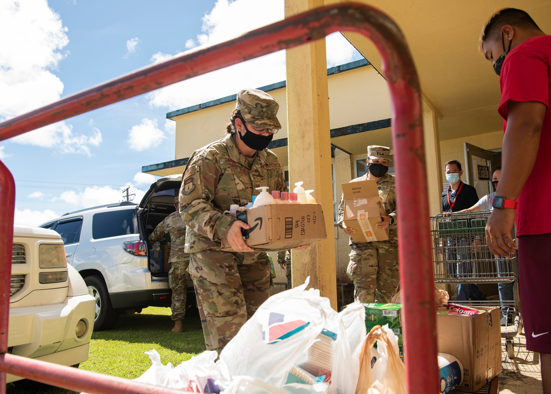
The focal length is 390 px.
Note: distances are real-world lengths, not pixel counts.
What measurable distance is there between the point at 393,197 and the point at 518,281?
62.8 inches

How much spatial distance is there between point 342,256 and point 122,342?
5190 mm

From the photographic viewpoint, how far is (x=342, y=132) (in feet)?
25.2

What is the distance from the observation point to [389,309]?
6.81ft

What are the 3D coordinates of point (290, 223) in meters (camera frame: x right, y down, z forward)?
(0.09, 0.15, 2.24)

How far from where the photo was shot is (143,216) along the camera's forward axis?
235 inches

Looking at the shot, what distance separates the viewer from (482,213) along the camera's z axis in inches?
146

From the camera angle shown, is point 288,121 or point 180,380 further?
point 288,121

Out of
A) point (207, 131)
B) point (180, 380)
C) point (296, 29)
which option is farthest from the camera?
point (207, 131)

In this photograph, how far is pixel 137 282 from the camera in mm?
5578

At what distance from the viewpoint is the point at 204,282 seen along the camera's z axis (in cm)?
246

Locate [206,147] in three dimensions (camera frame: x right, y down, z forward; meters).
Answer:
(-0.48, -0.34, 2.71)

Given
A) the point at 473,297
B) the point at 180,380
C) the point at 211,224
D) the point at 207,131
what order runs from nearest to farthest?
1. the point at 180,380
2. the point at 211,224
3. the point at 473,297
4. the point at 207,131

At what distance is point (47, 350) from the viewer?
2.74m

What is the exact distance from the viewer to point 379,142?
835 centimetres

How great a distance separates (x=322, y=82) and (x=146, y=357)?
3413mm

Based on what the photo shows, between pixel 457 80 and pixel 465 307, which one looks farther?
pixel 457 80

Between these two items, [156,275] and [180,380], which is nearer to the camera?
[180,380]

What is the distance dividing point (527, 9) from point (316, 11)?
525cm

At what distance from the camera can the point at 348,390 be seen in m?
1.33

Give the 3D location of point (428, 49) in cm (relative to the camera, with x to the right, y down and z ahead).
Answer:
(214, -206, 538)

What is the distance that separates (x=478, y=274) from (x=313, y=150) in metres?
2.01

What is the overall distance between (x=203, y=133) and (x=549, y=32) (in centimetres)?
931
